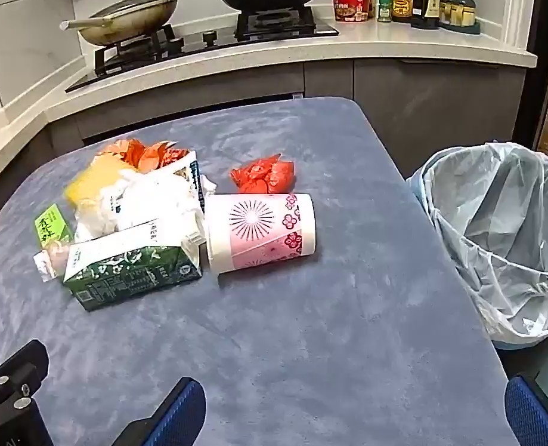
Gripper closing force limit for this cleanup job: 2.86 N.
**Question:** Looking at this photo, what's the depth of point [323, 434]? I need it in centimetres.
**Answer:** approx. 19.2 cm

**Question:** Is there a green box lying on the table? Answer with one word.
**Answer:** Yes

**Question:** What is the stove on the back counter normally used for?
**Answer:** It is used for cooking food.

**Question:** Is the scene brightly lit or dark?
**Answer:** Brightly lit

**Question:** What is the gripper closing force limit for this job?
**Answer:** 2.86 N

